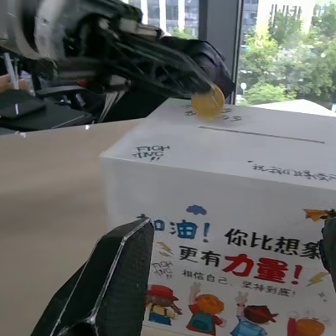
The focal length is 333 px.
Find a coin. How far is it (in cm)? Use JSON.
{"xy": [209, 102], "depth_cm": 23.6}
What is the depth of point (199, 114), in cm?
23.7
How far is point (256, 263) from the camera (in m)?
0.195
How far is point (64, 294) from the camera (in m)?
0.064
